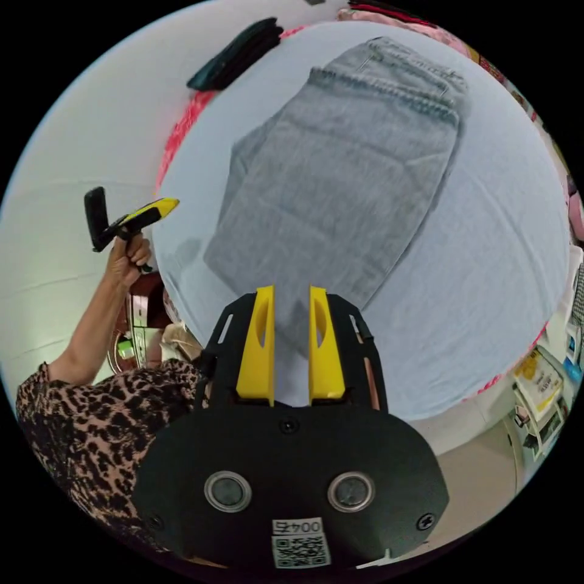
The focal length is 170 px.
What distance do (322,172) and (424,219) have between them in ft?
0.516

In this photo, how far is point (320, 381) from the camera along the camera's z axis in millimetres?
64

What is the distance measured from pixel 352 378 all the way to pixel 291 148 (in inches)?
12.76

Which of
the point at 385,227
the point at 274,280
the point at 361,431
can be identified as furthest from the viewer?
the point at 274,280

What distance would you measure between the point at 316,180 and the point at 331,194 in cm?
3.6

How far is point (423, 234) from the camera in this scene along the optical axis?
165 mm

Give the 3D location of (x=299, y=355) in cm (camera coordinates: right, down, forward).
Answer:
(1.6, 10.3, 28.1)

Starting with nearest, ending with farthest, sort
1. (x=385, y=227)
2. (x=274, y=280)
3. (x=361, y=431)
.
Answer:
(x=361, y=431)
(x=385, y=227)
(x=274, y=280)

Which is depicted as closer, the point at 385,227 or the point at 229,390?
the point at 229,390

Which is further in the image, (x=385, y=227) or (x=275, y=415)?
(x=385, y=227)

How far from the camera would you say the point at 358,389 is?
0.060 m

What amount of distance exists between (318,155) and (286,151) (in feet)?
0.201

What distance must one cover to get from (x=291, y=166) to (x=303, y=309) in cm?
23.5

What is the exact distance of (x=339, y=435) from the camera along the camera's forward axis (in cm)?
4.1

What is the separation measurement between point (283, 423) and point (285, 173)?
12.12 inches

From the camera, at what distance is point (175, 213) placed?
0.431 m

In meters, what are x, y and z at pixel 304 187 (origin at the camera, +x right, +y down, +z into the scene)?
(0.022, -0.166, 0.226)

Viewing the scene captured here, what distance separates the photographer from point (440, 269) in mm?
167

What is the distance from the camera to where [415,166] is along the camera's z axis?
145mm

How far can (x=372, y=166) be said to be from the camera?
173 mm

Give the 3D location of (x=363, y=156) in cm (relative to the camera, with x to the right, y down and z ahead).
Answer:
(10.3, -19.6, 17.4)

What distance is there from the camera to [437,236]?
158mm
